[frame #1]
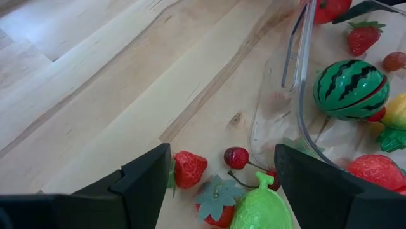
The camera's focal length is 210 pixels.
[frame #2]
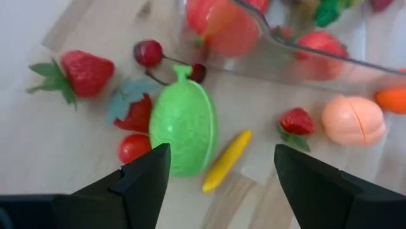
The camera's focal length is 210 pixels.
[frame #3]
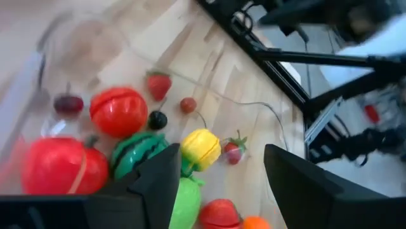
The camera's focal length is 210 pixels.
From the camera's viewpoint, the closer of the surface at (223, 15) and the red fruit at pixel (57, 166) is the red fruit at pixel (57, 166).
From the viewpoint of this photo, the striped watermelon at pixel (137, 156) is 181 mm away.
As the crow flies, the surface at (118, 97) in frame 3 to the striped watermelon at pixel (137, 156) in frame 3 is 60 mm.
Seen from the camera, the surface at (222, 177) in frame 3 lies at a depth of 312 mm.
